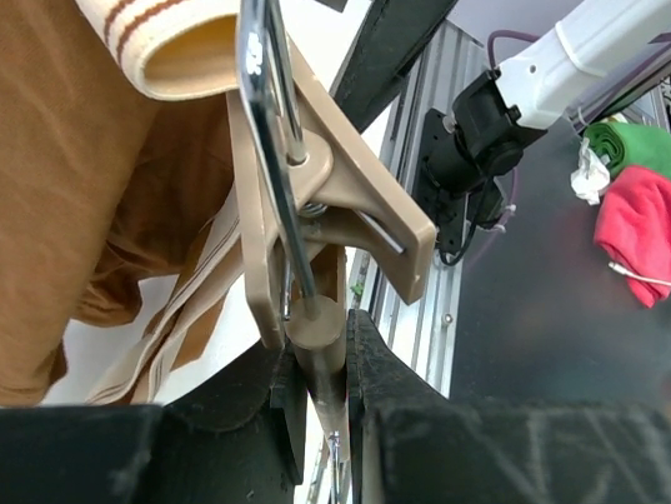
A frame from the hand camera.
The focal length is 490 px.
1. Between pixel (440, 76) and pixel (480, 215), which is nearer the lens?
pixel (480, 215)
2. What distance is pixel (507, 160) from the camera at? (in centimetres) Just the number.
49
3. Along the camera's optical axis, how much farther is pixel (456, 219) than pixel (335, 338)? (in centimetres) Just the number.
47
